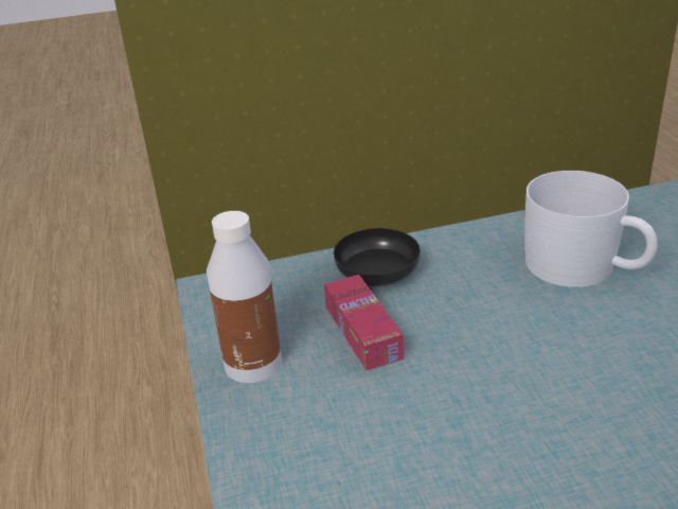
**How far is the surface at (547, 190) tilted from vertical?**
2°.

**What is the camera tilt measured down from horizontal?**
33°.

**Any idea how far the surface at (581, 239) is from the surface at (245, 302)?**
13.1 in.

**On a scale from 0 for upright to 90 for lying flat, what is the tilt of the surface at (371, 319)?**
90°.

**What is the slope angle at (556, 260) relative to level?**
86°.

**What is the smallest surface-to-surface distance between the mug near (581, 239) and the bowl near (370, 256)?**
4.3 in.

